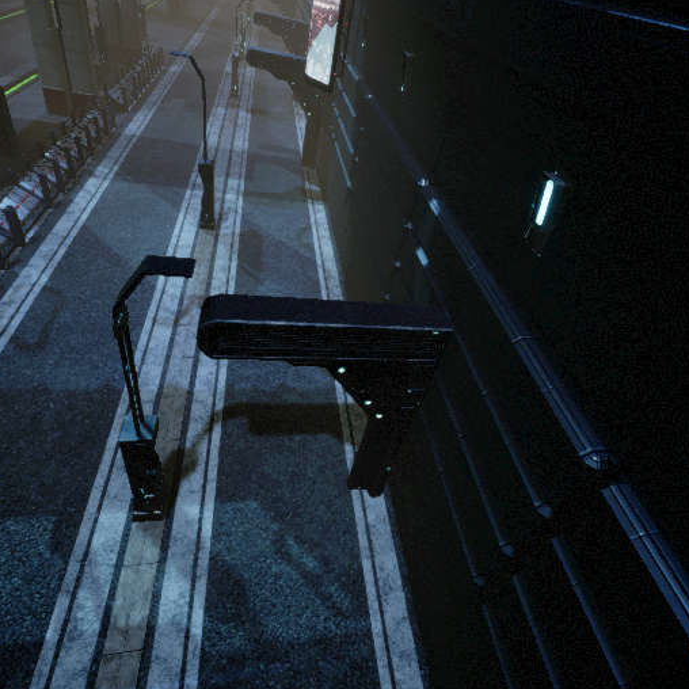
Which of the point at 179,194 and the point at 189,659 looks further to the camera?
the point at 179,194

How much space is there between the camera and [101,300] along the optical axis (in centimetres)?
1274

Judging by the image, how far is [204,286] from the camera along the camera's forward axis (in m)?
13.9

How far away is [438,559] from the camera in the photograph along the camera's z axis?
290 inches

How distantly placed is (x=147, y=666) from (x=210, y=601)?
113 cm

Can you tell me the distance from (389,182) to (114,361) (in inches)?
317

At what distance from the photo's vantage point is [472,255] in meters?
6.19

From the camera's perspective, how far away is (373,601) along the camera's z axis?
27.3ft

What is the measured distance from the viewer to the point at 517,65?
4933mm

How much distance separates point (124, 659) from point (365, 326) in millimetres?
6267

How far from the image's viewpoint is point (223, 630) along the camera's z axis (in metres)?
7.71

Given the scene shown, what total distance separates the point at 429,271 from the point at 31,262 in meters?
12.2

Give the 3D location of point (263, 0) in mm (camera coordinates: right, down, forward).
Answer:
(-13700, -59271, 71625)

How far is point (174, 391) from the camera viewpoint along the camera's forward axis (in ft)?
35.8

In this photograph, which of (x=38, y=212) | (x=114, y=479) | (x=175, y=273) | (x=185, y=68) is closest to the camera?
(x=175, y=273)

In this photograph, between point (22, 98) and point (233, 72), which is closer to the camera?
point (22, 98)

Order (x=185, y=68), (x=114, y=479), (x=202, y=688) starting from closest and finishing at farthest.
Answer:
1. (x=202, y=688)
2. (x=114, y=479)
3. (x=185, y=68)

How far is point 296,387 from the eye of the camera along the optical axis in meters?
11.6

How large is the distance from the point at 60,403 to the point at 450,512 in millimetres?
8710

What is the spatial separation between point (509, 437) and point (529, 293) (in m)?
1.73

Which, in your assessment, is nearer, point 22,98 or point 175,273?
point 175,273

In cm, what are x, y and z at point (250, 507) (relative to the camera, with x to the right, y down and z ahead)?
(-184, 324, 920)

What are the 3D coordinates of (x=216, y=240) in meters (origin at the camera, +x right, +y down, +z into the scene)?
(-4.58, -3.83, 15.96)
